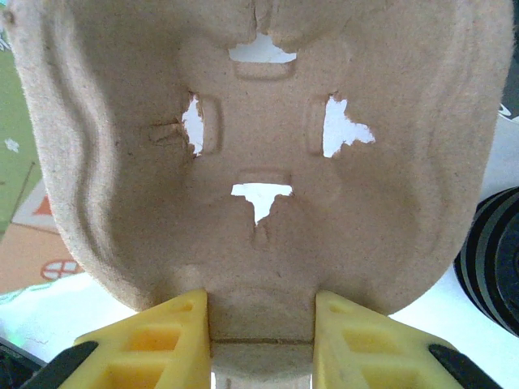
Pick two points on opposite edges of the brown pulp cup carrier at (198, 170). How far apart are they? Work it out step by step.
Physical size ≈ 10.3 cm
Opposite edges: (42, 170), (484, 170)
Apparent size = 484 − 42 = 442 px
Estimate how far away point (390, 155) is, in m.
0.084
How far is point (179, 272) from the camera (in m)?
0.089
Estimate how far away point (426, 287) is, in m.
0.082
